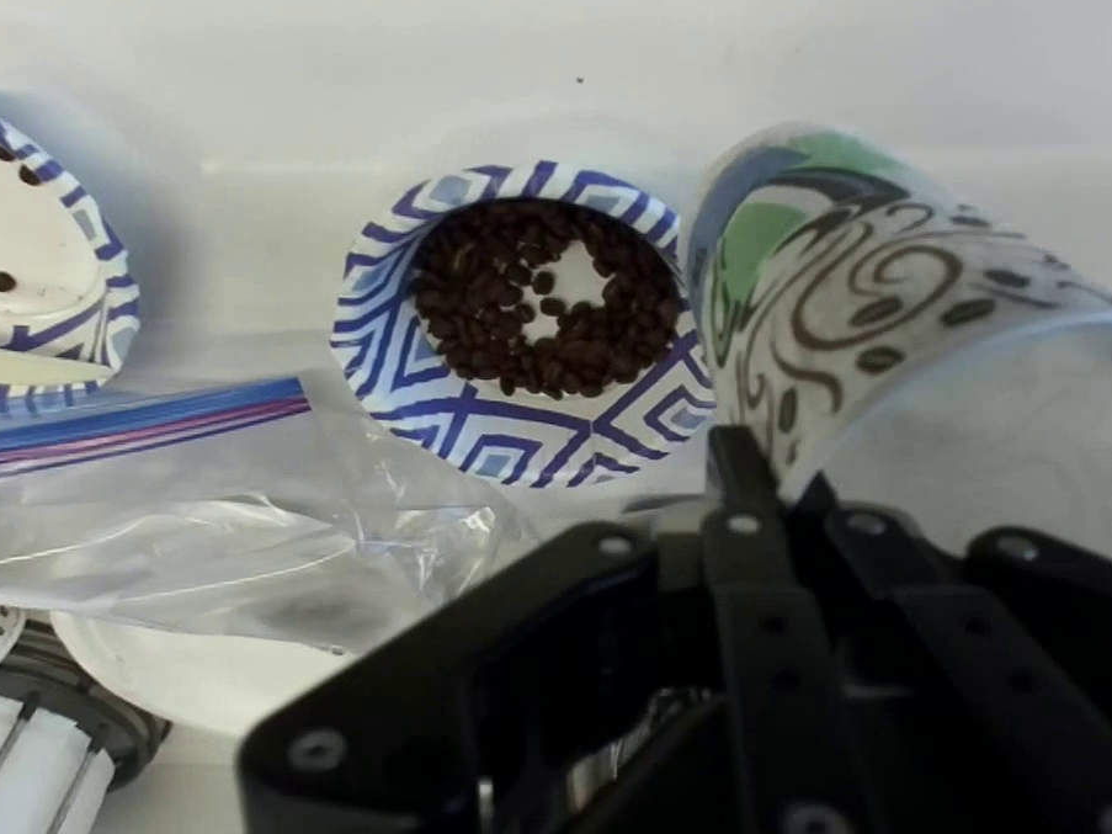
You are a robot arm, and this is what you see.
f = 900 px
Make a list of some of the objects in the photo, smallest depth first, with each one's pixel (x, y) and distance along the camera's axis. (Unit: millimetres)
- blue patterned paper bowl: [382, 344]; 352 mm
- white plate: [224, 685]; 538 mm

